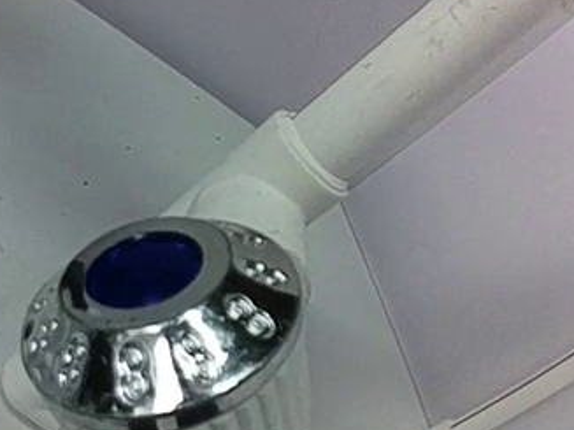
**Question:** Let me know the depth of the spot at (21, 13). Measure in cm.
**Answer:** 46.0 centimetres.

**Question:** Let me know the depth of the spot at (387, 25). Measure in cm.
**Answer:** 70.1 centimetres.

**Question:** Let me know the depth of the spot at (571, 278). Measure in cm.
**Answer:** 61.9 centimetres.

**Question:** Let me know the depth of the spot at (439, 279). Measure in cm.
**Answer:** 72.8 centimetres.

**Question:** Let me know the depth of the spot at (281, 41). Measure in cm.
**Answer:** 68.1 centimetres.

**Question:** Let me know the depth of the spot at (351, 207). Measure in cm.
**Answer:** 87.5 centimetres.

